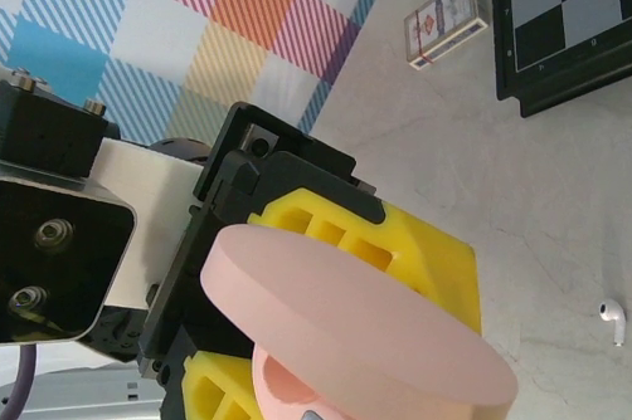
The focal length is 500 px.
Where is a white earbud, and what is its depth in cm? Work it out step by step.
Pixel: (612, 312)
Endpoints: (605, 301), (623, 336)
Size in pixels = sqrt((623 - 605)**2 + (336 - 301)**2) = 39 px
Real size ~ 2.8 cm
Depth = focal length * real size / size in pixels = 500 * 2.8 / 39 = 35.9 cm
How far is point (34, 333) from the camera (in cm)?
12.0
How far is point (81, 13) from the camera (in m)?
0.525
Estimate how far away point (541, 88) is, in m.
0.392
